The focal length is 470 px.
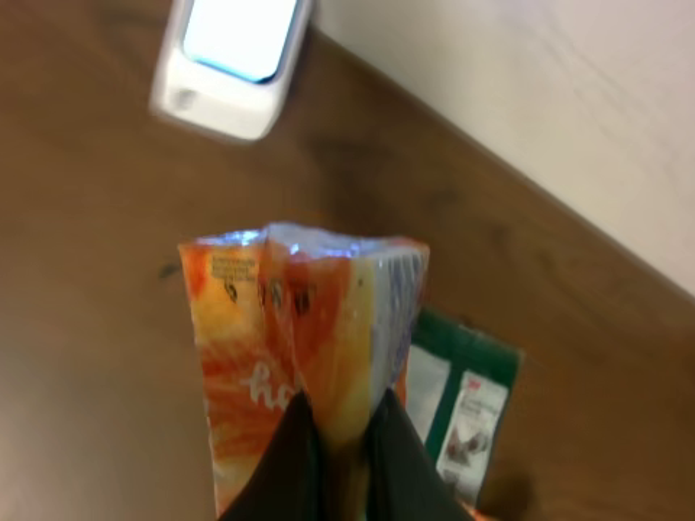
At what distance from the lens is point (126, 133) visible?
0.368 metres

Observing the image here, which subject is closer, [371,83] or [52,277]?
[52,277]

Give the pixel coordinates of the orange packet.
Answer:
[300,333]

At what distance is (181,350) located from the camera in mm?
373

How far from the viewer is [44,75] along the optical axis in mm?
346

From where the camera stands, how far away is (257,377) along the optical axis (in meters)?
0.100

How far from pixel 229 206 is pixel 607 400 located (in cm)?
50.2

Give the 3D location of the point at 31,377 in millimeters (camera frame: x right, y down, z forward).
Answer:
(-226, 83, 328)

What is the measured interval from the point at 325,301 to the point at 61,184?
1.134ft

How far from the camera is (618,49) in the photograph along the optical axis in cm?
34.7

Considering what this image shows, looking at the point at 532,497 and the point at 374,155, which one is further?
the point at 532,497

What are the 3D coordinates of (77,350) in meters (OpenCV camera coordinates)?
(-0.200, 0.067, 0.342)

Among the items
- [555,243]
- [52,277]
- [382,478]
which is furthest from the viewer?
[555,243]

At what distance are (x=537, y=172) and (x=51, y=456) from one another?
1.730ft

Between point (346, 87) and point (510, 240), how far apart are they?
0.245 m

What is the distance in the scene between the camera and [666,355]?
632mm

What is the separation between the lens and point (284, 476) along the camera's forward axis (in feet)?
0.203

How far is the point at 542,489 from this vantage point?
51.9 cm
